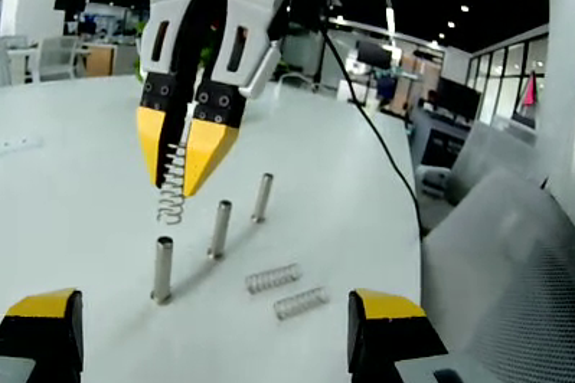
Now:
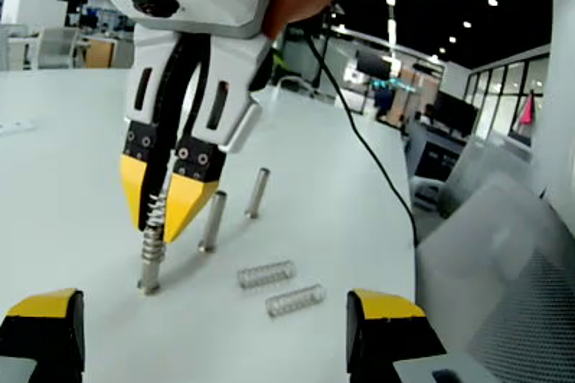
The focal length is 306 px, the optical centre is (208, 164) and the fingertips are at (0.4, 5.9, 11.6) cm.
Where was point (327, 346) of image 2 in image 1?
[331, 347]
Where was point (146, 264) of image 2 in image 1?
[156, 276]
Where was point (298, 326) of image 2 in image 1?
[304, 329]
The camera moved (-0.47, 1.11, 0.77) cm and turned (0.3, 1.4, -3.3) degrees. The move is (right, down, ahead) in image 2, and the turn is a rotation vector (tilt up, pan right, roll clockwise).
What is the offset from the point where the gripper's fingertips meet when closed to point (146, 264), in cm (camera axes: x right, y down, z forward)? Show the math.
Match in image 1: (156, 276)
Lens distortion: too large to triangulate
Depth ≈ 19.3 cm
Right of the camera ≈ -4.1 cm
Down from the camera ≈ 6.6 cm
From the fingertips = (right, down, depth) - fingertips = (-4.1, 6.6, 19.3) - (0.4, 5.9, 11.6) = (-4.5, 0.7, 7.7) cm
Is that point where the fingertips would close? no
